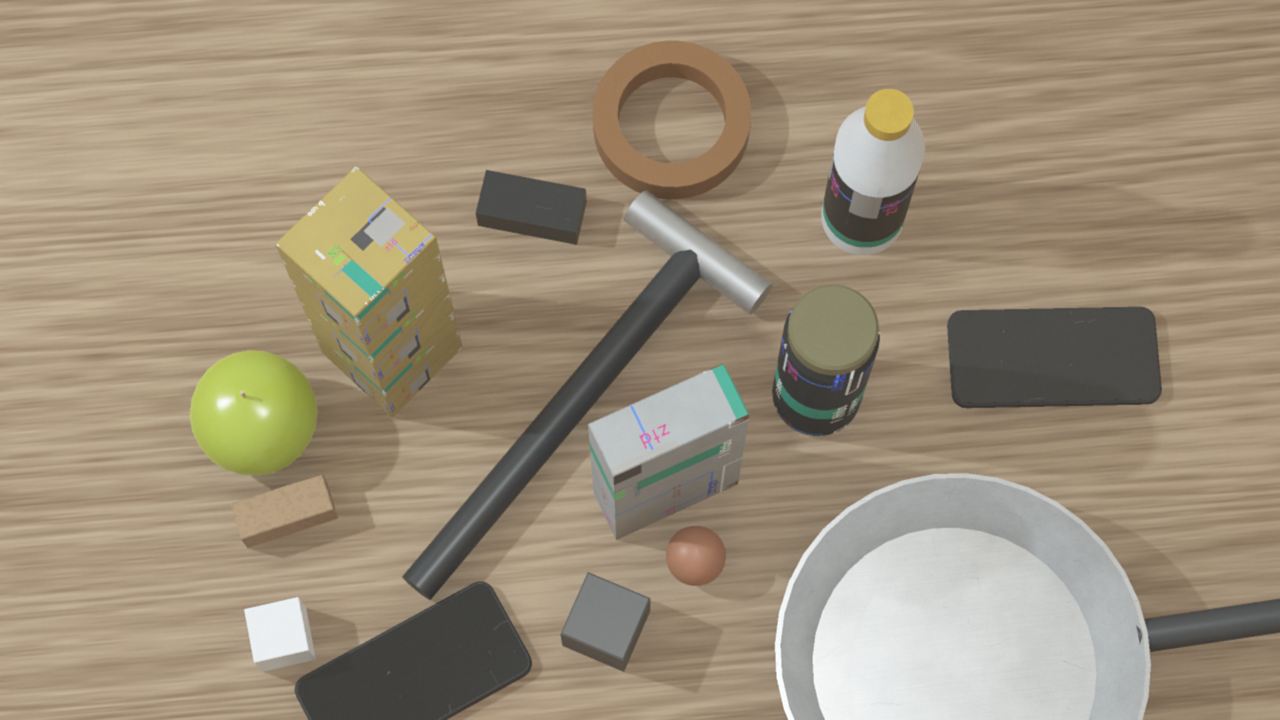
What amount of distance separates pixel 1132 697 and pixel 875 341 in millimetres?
288

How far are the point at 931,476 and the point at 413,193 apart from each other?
41.4 centimetres

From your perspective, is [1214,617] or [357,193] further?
[1214,617]

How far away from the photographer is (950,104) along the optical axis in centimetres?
163.8

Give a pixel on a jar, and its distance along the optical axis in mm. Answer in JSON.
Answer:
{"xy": [825, 360], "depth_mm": 1423}

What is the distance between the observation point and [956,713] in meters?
1.505

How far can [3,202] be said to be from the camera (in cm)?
161.6

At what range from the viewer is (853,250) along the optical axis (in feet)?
5.244

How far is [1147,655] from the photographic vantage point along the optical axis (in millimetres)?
1475

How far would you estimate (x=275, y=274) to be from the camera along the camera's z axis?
5.249 ft

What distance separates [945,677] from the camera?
1.512 metres

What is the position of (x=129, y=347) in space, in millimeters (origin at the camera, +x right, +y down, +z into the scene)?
(-351, -9, 1584)

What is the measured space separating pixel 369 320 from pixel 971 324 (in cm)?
43.5

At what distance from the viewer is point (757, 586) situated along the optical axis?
1534 mm

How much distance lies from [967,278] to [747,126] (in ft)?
0.610

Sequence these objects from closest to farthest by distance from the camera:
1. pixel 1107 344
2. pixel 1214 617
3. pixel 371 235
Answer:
pixel 371 235 → pixel 1214 617 → pixel 1107 344

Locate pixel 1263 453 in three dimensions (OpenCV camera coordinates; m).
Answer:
(0.422, 0.063, 1.561)

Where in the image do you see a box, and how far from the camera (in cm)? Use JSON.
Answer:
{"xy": [373, 290], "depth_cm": 136.6}

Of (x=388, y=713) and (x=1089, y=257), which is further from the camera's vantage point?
(x=1089, y=257)
